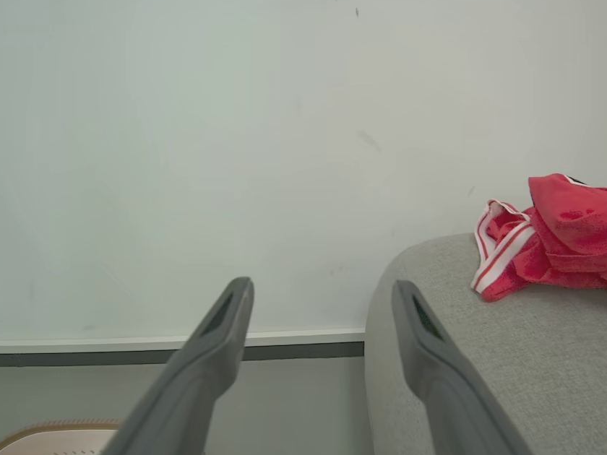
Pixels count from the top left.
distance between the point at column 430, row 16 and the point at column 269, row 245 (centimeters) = 40.0
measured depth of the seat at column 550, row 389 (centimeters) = 21.3
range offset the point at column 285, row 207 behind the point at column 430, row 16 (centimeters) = 11.8
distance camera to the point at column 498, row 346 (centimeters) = 25.9
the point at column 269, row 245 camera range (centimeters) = 60.9
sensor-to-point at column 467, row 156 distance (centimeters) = 52.8
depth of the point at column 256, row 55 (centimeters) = 49.2
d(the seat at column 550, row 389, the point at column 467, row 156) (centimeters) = 39.1
